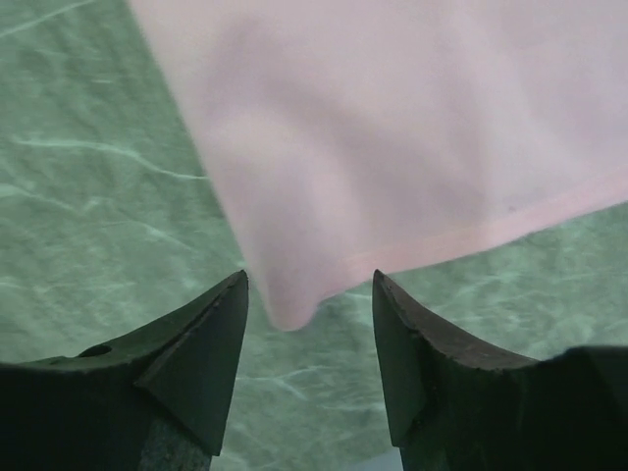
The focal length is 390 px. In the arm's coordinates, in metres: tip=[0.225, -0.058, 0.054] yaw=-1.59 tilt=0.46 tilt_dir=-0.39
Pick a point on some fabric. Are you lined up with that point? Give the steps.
Fabric: pixel (391, 136)
Going straight down, the gripper lands at: (295, 230)
Offset right in the image ~ 0.045 m
Offset up in the image ~ 0.045 m
Image right, in the arm's axes = (cos(yaw), sin(yaw)) = (cos(-1.59), sin(-1.59)) = (-0.019, -1.000)
Image up, in the arm's axes = (-sin(yaw), cos(yaw)) = (1.000, -0.019)
Move = offset right * image right + offset up * image up = 0.045 * (-0.019, -1.000) + 0.045 * (1.000, -0.019) = (0.044, -0.046) m
Target = tip + move = (0.225, -0.058) + (0.044, -0.046) = (0.269, -0.104) m
Distance to move = sqrt(0.044**2 + (-0.046)**2) = 0.064 m
Lined up (within 0.02 m)? 0.064 >= 0.02, so no
